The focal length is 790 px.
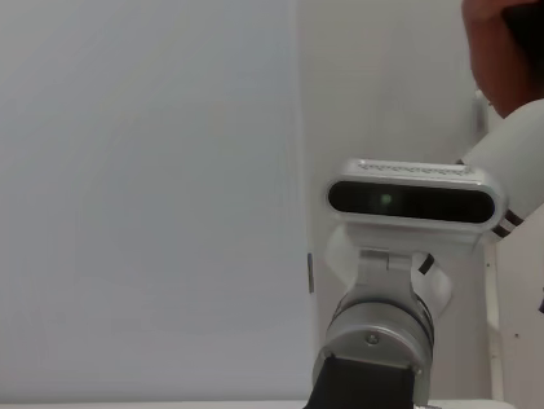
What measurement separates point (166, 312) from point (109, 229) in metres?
0.108

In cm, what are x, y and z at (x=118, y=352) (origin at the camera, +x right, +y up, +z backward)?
(-16.7, -16.1, -85.4)

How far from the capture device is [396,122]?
161.7 centimetres

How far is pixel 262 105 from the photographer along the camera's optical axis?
0.810 metres

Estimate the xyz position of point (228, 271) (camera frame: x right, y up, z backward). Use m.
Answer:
(-0.046, -0.070, -0.832)

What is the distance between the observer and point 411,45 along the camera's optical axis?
1601 mm

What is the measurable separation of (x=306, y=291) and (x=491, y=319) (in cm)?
90.0

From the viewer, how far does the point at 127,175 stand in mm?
831

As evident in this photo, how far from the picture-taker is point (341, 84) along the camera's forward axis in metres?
1.617

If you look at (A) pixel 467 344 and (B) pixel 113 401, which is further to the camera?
(A) pixel 467 344

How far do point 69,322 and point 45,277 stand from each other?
56 millimetres

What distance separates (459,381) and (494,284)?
0.214 meters

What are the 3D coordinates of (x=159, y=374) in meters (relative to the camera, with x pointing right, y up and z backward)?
(-0.122, -0.184, -0.853)

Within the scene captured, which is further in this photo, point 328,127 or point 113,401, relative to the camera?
point 328,127

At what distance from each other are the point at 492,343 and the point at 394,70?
57.9cm

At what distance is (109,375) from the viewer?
0.858 meters

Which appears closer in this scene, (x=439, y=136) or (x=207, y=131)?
(x=207, y=131)

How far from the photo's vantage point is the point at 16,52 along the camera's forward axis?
824 millimetres

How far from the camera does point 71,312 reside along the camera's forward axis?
853 mm

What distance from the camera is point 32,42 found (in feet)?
2.693

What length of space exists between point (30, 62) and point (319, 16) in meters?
0.890
